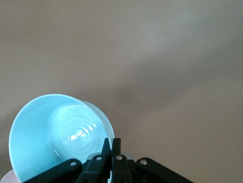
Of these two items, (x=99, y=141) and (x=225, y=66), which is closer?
(x=99, y=141)

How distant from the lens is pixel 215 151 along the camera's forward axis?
0.363 m

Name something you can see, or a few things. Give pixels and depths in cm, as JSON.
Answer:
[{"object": "blue bowl", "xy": [56, 133], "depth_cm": 19.2}]

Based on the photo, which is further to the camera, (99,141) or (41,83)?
(41,83)

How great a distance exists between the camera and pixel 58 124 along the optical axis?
0.622 ft

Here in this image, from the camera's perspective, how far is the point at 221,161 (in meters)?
0.366

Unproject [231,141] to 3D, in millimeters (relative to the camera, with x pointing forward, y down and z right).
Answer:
(359, 122, 270)

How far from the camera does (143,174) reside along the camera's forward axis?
103mm

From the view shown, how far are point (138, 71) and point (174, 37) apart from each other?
4.28 inches

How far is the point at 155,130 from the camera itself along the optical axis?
357mm

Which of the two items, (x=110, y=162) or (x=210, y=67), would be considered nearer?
(x=110, y=162)

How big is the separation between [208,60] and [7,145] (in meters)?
0.516

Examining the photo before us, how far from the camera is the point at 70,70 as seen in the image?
0.334m

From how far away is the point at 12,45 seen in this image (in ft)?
1.065

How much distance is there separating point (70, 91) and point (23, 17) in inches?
7.33

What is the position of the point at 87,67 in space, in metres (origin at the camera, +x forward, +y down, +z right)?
(0.333, -0.055, -0.079)

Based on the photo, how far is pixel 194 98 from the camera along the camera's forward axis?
0.344m

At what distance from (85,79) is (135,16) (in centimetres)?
17.7
